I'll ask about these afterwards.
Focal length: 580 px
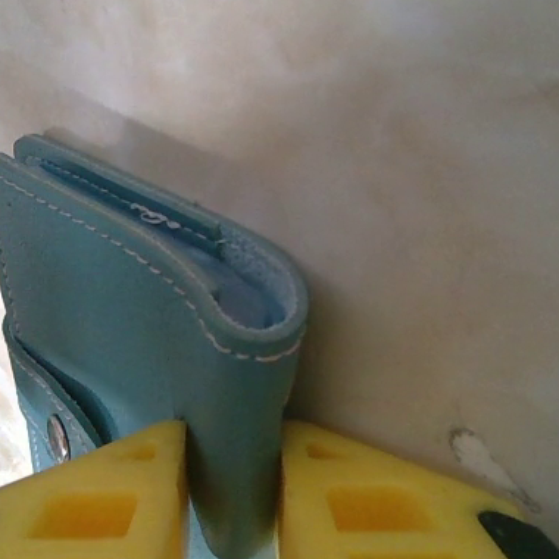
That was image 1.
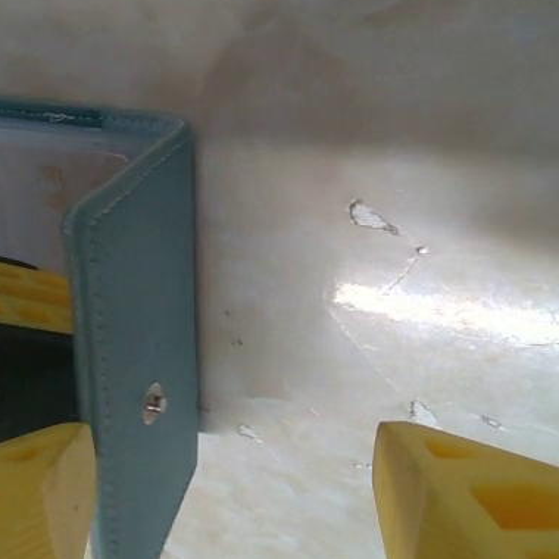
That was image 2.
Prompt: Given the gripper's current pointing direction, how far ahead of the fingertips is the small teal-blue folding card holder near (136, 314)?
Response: Only counting the approach direction, the small teal-blue folding card holder near (136, 314) is forward of the fingertip plane by 1.5 in.

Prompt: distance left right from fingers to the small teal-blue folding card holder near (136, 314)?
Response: Measured left/right from the fingertips, the small teal-blue folding card holder near (136, 314) sits 0.8 in left.

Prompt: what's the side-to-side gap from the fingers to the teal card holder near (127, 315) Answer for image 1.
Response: For the fingers to line up with the teal card holder near (127, 315), the hand should shift 0.6 in left.

